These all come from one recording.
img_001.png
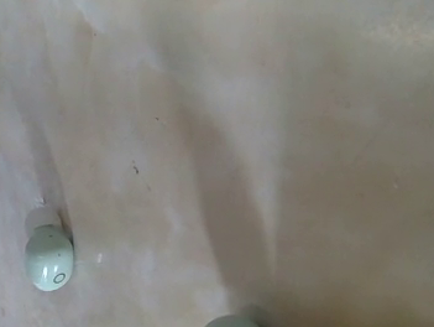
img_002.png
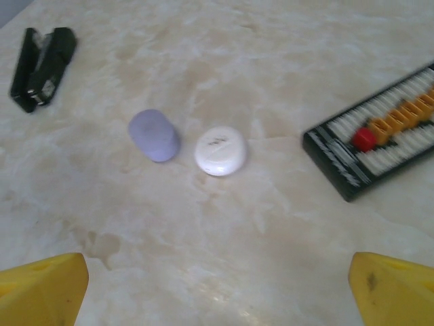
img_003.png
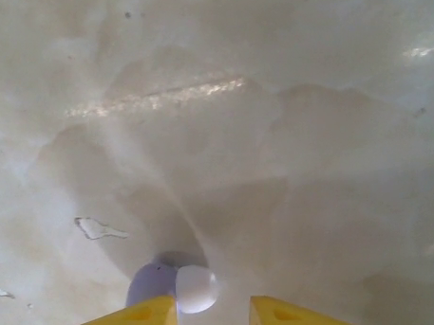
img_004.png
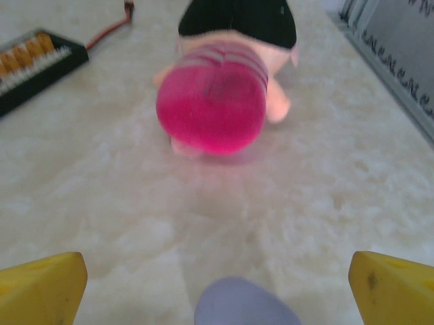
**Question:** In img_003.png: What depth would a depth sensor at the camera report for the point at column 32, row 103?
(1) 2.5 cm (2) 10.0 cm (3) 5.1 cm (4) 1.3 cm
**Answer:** 2

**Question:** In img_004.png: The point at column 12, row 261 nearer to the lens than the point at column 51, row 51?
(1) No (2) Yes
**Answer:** 2

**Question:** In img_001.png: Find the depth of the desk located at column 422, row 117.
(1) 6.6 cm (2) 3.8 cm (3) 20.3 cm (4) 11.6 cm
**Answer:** 1

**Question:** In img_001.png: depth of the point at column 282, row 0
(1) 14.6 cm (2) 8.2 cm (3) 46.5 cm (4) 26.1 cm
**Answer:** 2

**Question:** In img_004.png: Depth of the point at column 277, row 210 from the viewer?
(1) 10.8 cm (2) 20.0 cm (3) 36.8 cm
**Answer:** 2

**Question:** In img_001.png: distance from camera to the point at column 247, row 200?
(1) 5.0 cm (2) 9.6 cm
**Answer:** 2

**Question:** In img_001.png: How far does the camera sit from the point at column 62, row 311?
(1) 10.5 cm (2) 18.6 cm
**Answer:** 2

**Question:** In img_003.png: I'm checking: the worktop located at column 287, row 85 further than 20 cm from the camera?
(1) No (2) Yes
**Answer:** 1

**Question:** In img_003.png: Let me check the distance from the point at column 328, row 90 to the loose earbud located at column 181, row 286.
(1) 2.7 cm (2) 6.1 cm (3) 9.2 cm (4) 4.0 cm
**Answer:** 2

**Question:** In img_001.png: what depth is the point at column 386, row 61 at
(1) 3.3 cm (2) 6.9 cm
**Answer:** 2

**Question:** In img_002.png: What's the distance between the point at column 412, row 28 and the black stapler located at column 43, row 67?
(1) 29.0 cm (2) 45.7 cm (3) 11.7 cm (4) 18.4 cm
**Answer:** 2

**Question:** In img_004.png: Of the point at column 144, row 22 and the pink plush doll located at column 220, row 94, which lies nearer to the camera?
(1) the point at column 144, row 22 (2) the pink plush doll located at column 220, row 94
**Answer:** 2

